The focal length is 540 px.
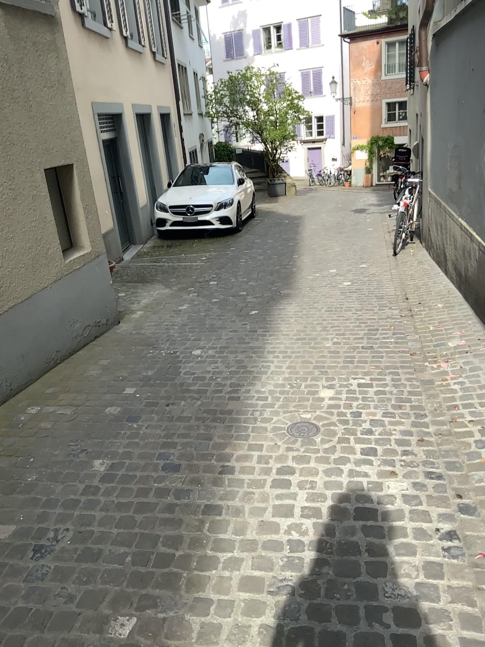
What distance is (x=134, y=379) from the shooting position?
3787mm

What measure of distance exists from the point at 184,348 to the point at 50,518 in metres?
2.08

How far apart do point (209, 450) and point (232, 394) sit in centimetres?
67

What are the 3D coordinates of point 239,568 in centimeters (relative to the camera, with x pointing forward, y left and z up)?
(202, 1, -95)

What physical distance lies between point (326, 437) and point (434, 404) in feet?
2.38

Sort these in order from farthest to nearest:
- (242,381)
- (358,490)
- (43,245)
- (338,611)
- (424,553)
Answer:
(43,245) > (242,381) > (358,490) > (424,553) > (338,611)

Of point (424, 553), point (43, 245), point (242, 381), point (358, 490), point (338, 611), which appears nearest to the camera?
point (338, 611)

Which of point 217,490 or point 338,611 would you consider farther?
point 217,490

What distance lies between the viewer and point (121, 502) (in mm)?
2430

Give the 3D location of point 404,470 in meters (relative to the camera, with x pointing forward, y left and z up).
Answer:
(2.53, -0.77, -0.72)

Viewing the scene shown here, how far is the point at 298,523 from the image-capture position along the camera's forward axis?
7.31ft

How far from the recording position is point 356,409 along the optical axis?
123 inches

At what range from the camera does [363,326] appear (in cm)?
447

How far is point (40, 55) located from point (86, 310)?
2066mm

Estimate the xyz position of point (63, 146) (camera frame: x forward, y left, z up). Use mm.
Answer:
(4535, 1503, 1431)

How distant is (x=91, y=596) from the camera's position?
76.9 inches

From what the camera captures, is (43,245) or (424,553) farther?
(43,245)

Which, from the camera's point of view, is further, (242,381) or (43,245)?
(43,245)

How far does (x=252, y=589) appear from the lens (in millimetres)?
1927

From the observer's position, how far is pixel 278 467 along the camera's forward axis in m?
2.63

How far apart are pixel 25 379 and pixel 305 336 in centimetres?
216

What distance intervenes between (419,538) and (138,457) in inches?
55.6

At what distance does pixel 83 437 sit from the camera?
3025 millimetres
